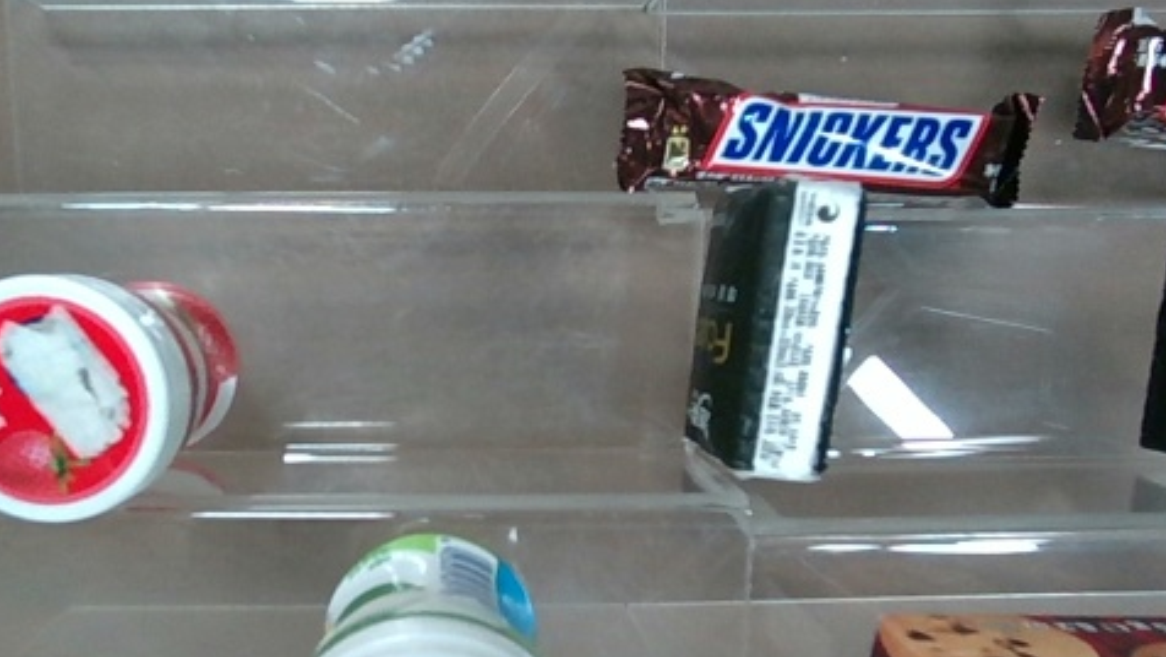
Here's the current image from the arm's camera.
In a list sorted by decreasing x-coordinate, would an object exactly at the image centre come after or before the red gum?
Before.
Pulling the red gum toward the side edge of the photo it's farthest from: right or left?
Right.
